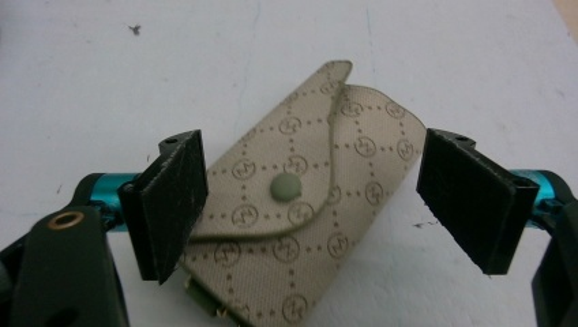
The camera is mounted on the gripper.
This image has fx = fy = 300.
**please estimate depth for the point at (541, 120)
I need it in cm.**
approximately 14.7 centimetres

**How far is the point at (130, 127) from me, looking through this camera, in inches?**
approximately 5.9 inches

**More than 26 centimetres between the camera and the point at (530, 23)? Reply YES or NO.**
NO

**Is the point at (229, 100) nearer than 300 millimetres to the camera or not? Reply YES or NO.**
YES

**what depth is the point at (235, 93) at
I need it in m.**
approximately 0.159 metres

